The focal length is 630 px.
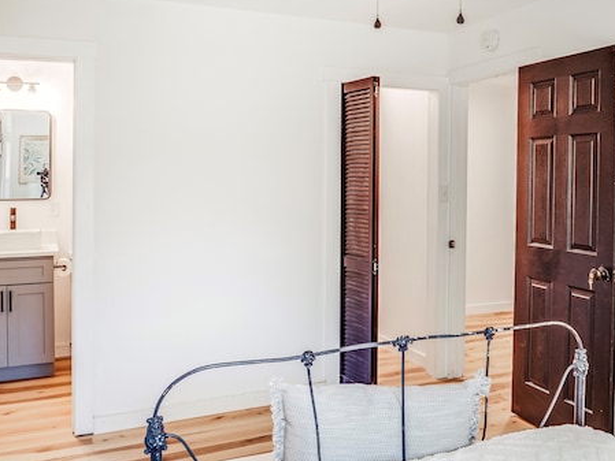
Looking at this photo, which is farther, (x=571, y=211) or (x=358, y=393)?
(x=571, y=211)

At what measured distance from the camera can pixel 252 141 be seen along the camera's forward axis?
3868mm

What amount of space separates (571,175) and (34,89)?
393 centimetres

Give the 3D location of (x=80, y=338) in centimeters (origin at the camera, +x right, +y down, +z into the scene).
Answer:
(-127, 60, 348)

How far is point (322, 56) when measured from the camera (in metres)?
4.04

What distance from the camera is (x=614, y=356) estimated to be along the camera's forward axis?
9.99 ft

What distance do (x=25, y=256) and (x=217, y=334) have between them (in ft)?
5.37

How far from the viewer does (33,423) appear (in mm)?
3665

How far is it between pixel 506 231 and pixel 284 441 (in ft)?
19.7

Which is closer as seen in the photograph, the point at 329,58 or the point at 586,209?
the point at 586,209

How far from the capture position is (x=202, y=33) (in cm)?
370

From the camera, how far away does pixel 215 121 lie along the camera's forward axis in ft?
12.3

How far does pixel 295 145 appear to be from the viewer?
13.1 feet

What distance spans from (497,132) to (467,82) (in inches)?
116

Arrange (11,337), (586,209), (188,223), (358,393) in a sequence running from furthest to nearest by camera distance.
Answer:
(11,337), (188,223), (586,209), (358,393)

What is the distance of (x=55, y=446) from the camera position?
11.0ft

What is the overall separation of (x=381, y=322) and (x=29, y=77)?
3454 mm

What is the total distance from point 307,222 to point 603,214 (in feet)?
5.72

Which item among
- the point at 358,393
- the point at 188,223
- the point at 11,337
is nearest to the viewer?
the point at 358,393

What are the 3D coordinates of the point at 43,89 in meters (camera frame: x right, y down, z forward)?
(-2.07, -1.11, 4.91)

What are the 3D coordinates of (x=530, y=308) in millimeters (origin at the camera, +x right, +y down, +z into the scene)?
(1271, 445, 3578)

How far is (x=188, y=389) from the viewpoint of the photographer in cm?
379
